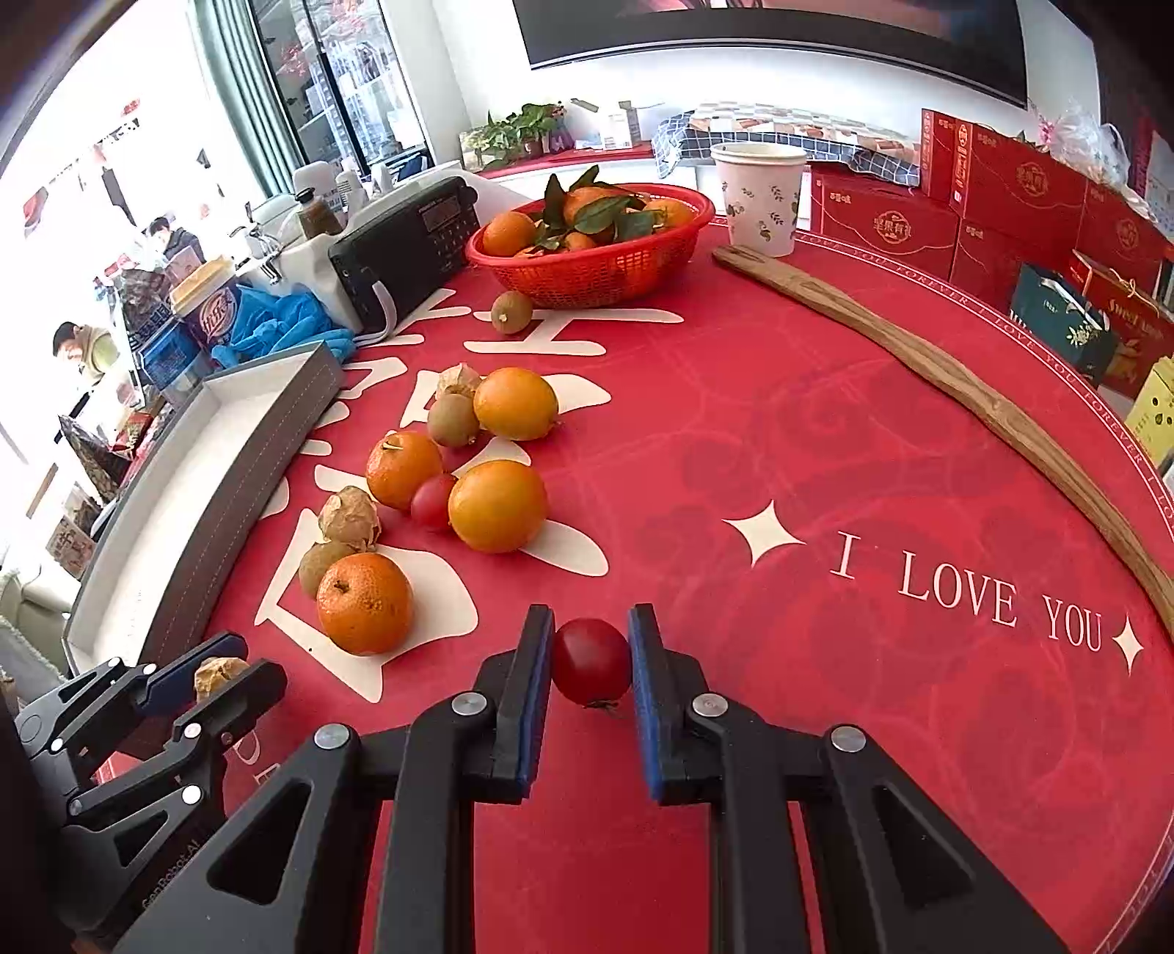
> What would you say the width of the fruit located at 499,498 is, in millimeters? Format: JSON
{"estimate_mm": 35}
> Compare the red gift box located at 899,223 with the paper cup located at 760,177: which one is closer to the camera? Format: JSON
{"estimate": "paper cup"}
> Is the long wooden back scratcher located at 915,352 nearer to the camera than the fruit located at 499,498, or the other way round? Format: JSON
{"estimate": "fruit"}
